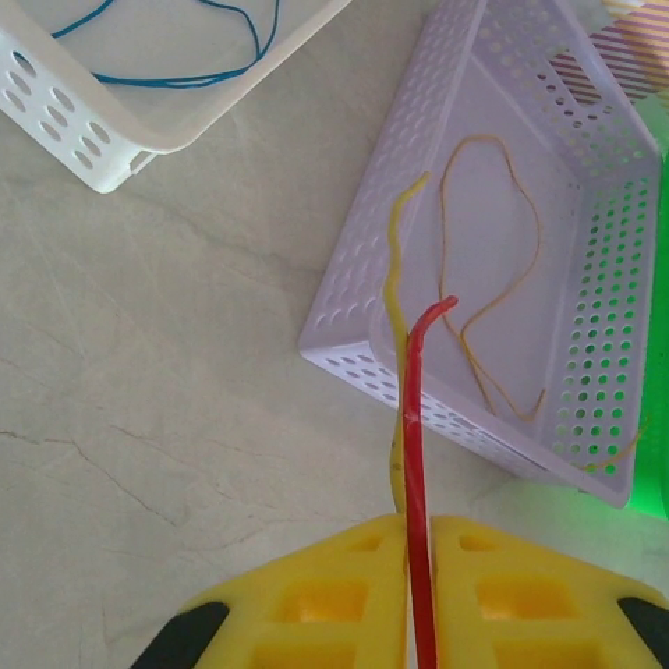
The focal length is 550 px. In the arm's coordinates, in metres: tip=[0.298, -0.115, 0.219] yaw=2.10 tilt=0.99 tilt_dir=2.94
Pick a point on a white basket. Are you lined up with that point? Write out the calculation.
White basket: pixel (106, 131)
Where the gripper would land if lowered straight down: (79, 494)
Offset right in the picture ≈ -0.027 m (measured in the arm's xy plane; from this camera angle, the point appears right of the landing spot)
Offset up in the picture ≈ 0.121 m
Picture right, in the arm's axes = (cos(yaw), sin(yaw)) = (cos(2.10), sin(2.10)) = (-0.505, 0.863)
Picture up, in the arm's axes = (-sin(yaw), cos(yaw)) = (-0.863, -0.505)
Move = offset right × picture right + offset up × picture up = -0.027 × (-0.505, 0.863) + 0.121 × (-0.863, -0.505) = (-0.091, -0.084) m
Goal = tip + move = (0.298, -0.115) + (-0.091, -0.084) = (0.207, -0.199) m
Length of the move = √((-0.091)² + (-0.084)²) = 0.124 m
Lined up (within 0.02 m)? 0.124 ≥ 0.02, so no
